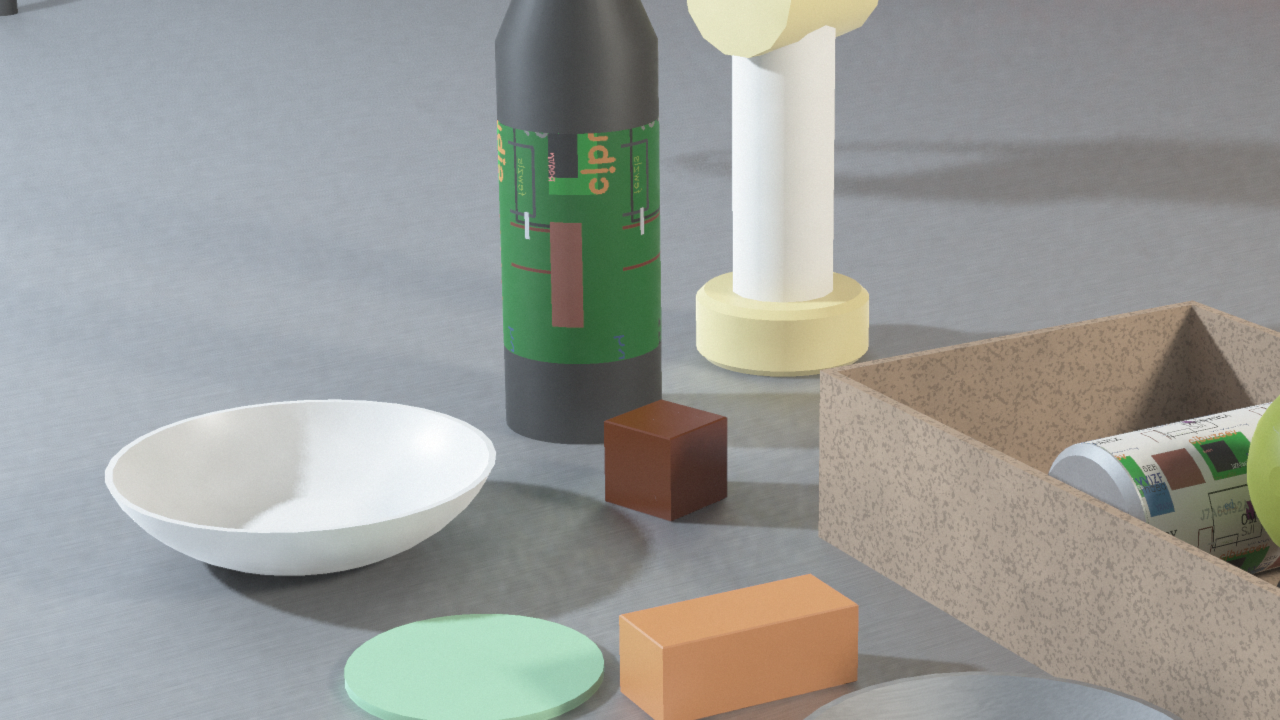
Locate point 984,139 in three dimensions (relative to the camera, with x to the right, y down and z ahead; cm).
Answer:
(24.2, -15.5, 183.0)

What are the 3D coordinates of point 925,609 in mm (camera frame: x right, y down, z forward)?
(114, 100, 1041)

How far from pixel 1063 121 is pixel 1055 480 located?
3.133 ft

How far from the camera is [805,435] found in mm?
1241

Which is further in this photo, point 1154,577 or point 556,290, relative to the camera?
point 556,290

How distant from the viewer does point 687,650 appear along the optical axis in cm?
93.6

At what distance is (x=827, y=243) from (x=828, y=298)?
0.028 metres

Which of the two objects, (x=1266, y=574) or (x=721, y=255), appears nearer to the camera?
(x=1266, y=574)

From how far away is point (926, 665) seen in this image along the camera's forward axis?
0.990 metres

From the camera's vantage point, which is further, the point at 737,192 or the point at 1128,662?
the point at 737,192

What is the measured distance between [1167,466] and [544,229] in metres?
0.331

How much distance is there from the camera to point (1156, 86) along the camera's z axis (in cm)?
199.4

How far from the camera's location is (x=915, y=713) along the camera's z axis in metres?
0.915

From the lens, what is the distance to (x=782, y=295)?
52.33 inches

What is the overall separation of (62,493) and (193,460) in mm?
70

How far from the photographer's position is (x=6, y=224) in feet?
5.381

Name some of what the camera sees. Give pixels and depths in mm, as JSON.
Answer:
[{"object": "block", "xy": [666, 459], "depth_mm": 1127}, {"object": "coaster", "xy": [474, 669], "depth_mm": 982}]

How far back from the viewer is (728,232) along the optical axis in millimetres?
1599
